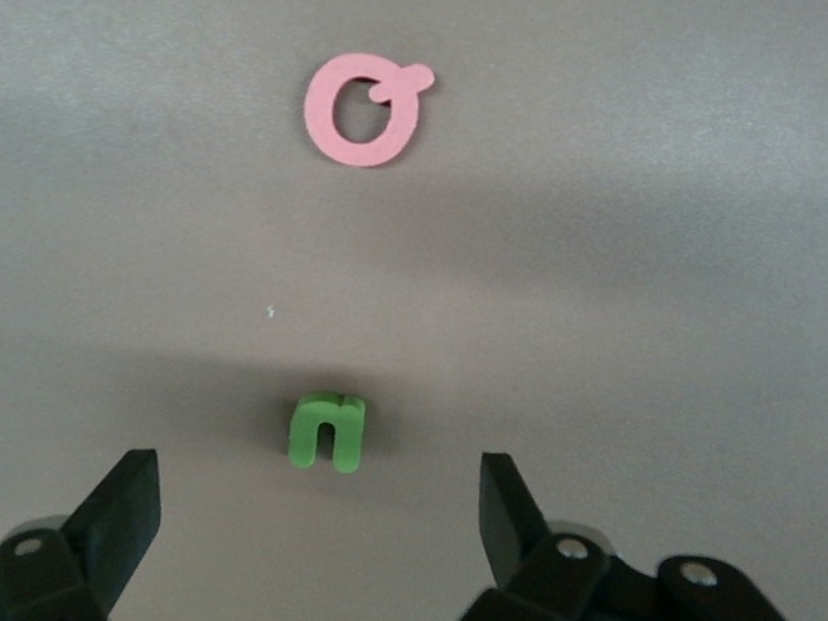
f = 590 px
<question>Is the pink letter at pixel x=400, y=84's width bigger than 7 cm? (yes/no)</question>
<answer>no</answer>
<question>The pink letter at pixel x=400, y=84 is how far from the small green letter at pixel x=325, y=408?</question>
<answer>approximately 10.2 cm</answer>
